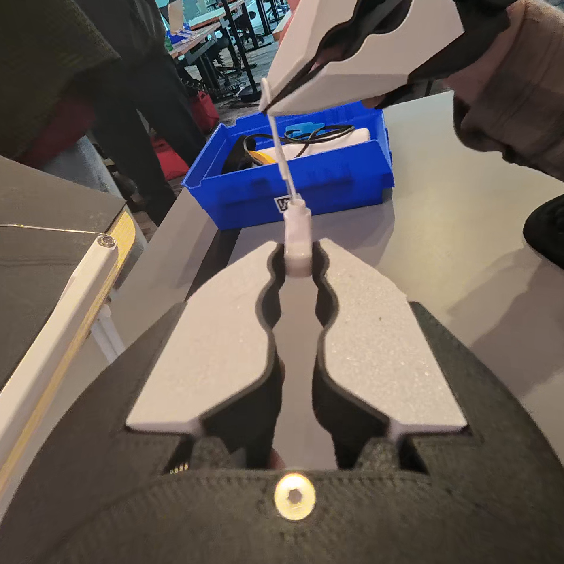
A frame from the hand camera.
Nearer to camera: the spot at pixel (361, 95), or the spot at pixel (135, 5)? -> the spot at pixel (361, 95)
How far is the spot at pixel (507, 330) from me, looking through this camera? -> 285 millimeters
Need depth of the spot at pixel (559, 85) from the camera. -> 218 millimeters
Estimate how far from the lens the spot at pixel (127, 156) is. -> 1296 millimeters
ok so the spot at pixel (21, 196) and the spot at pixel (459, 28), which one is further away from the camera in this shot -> the spot at pixel (21, 196)
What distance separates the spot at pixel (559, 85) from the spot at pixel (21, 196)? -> 414 millimeters
